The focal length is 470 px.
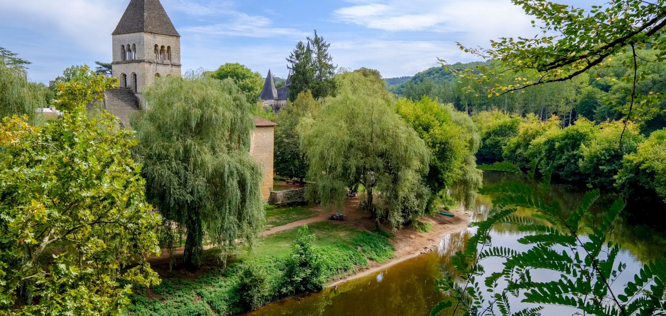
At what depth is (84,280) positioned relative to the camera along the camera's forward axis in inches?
284

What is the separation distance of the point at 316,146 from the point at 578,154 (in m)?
24.7

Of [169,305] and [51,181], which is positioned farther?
[169,305]

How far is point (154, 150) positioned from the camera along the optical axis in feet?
49.1

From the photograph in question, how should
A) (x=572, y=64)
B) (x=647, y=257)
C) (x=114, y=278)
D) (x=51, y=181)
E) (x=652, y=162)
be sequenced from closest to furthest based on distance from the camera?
(x=572, y=64) → (x=51, y=181) → (x=114, y=278) → (x=647, y=257) → (x=652, y=162)

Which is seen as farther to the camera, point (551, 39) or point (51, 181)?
point (51, 181)

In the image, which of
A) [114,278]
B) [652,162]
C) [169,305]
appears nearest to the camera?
[114,278]

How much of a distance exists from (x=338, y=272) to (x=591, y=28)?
16218 mm

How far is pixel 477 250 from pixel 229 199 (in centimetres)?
1348

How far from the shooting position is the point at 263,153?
28.8m

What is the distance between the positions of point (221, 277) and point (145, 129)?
19.0 ft

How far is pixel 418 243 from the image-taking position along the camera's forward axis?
2441 cm

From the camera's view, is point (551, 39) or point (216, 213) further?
point (216, 213)

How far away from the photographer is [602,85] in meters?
59.6

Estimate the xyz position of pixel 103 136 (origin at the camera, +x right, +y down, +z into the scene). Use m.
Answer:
(-3.97, -0.37, 8.04)

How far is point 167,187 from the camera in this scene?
48.5 ft

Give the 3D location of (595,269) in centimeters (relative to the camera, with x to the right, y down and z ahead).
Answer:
(143, 61, 256)

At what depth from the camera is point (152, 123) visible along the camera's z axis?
52.0 feet

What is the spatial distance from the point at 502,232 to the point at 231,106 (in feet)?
52.3

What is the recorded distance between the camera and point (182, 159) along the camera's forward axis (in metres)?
15.4

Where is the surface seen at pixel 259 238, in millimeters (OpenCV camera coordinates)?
(-3121, 3435, 19853)

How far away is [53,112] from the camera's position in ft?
62.9

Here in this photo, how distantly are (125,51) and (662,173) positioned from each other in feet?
102
